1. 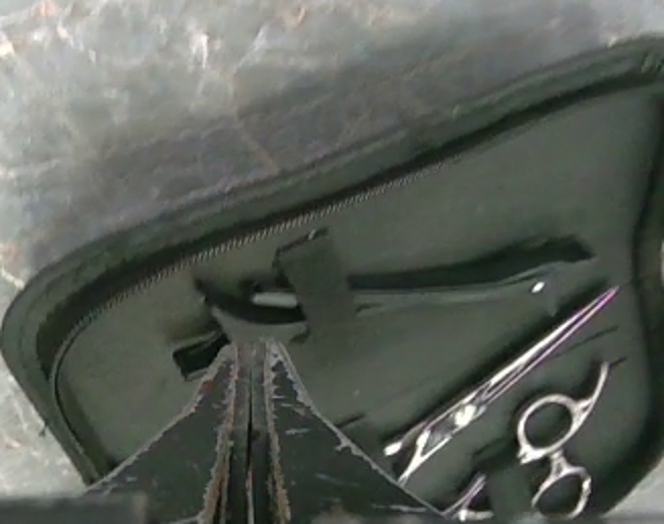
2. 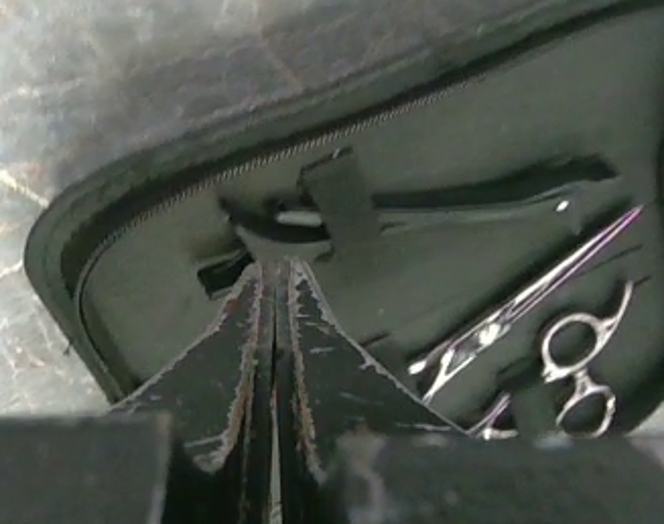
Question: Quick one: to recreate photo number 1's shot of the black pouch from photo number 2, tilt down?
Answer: No.

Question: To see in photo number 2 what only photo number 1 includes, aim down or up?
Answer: Up.

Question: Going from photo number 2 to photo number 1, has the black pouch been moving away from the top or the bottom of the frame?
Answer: The top.

